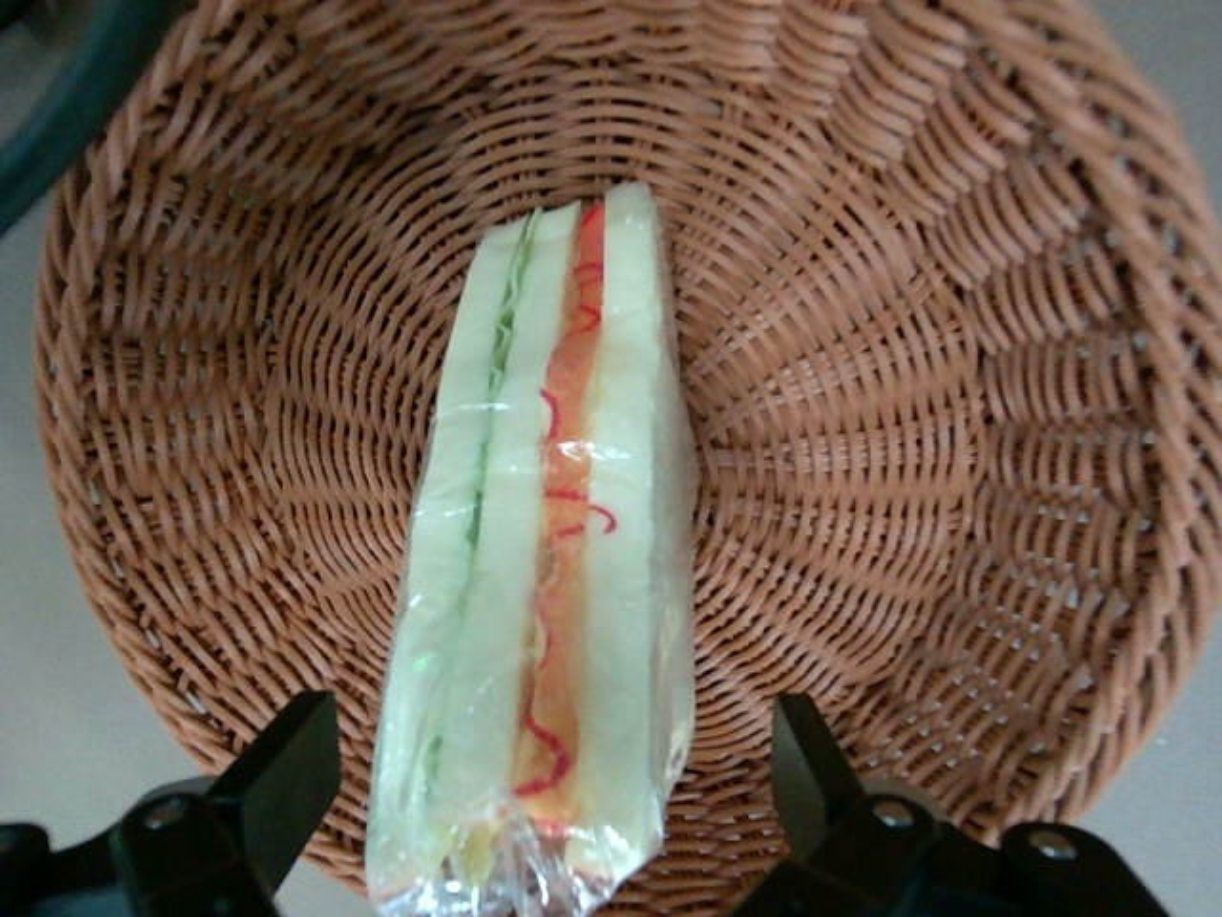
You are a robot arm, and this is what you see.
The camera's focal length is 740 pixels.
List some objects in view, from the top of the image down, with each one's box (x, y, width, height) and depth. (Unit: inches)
brown wicker basket: [36, 0, 1186, 913], 7.4 in
dark green round rim: [0, 0, 189, 235], 8.4 in
wrapped sandwich: [367, 183, 328, 732], 4.8 in

